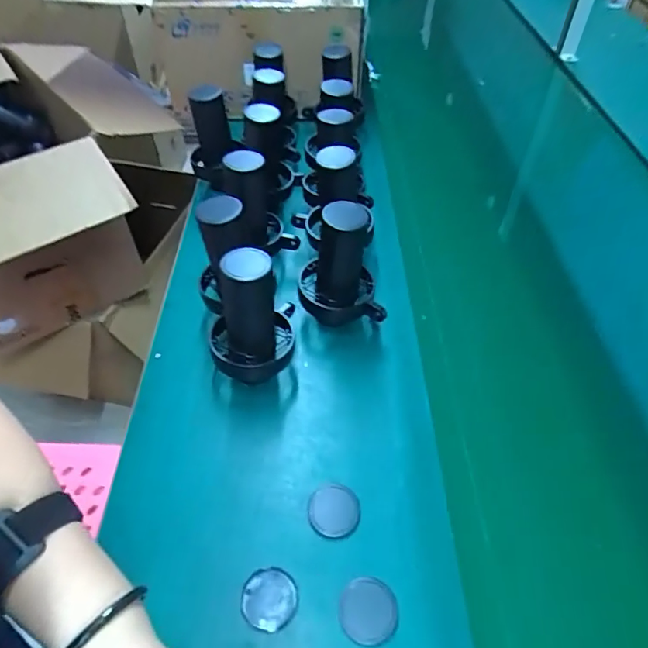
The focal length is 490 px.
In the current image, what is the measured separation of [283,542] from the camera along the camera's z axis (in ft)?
1.558

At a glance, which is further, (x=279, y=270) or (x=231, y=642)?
(x=279, y=270)

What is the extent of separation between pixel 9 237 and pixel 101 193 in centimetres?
16.1

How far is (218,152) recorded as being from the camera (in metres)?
0.824

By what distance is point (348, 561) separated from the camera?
0.465 m

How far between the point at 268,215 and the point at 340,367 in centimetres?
26.6

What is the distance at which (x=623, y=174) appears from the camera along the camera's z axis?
128.1 centimetres

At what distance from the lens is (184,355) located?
0.653 m

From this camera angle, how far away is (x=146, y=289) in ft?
3.906

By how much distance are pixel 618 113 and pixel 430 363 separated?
88.4cm

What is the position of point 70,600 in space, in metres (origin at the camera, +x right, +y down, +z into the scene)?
(-0.140, 0.152, 0.270)

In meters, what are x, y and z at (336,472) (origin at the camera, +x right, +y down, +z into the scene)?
(0.013, 0.156, 0.518)

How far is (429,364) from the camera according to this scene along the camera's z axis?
1259mm

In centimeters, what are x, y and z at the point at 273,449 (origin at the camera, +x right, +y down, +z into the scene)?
(-5.7, 14.1, 55.3)

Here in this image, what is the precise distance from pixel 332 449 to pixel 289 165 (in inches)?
20.81

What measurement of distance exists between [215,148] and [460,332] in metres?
0.756

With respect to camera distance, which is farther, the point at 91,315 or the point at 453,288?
the point at 453,288

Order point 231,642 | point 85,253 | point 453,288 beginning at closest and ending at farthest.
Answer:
point 231,642 < point 85,253 < point 453,288

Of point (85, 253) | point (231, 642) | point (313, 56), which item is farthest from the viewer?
point (85, 253)

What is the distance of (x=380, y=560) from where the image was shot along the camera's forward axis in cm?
47.0

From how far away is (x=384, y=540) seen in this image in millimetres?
478

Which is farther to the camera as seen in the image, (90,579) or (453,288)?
(453,288)

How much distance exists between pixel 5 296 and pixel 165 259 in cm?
34.3
